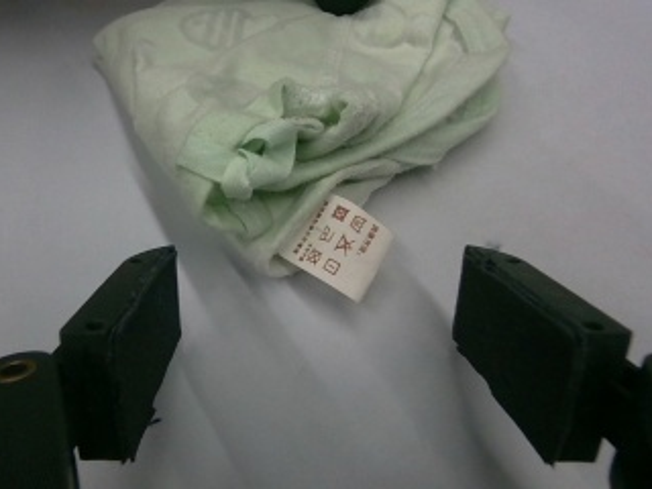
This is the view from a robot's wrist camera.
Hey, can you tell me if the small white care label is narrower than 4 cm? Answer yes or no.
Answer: yes
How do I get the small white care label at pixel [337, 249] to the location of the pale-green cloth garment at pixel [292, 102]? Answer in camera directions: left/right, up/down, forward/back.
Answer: 1.2 cm left, then 4.0 cm up, then 0.1 cm back
